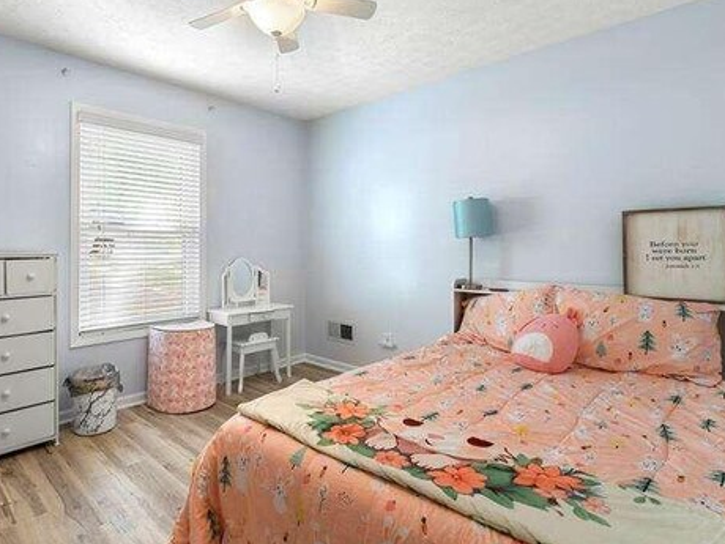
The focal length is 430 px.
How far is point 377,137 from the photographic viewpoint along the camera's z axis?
13.0ft

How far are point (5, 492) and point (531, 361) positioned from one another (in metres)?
2.70

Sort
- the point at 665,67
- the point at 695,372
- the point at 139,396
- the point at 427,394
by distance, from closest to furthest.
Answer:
the point at 427,394 → the point at 695,372 → the point at 665,67 → the point at 139,396

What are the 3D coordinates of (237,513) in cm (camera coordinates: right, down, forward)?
(-42, 80, 143)

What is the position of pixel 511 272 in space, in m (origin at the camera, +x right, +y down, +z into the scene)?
(1.04, -0.01, 3.26)

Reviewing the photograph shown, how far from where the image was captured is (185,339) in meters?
3.03

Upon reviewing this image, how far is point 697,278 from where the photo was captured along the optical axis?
2556mm

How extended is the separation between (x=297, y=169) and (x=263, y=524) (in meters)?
3.60

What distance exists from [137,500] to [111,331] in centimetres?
141

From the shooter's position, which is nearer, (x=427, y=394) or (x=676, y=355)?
(x=427, y=394)

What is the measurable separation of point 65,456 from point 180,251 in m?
1.66

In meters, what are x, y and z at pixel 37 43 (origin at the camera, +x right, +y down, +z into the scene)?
(-2.13, -1.50, 2.49)

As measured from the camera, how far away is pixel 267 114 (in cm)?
406

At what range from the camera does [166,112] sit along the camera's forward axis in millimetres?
3247

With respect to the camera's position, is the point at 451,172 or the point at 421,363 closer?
the point at 421,363

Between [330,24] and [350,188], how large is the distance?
1.78 meters

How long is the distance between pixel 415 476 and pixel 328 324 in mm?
3254

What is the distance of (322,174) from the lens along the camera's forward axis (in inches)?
173

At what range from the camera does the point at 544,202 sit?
10.2 ft

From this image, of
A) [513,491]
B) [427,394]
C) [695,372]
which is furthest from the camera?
[695,372]

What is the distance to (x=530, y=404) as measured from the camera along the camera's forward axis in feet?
6.10

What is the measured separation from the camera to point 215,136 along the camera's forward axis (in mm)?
3613
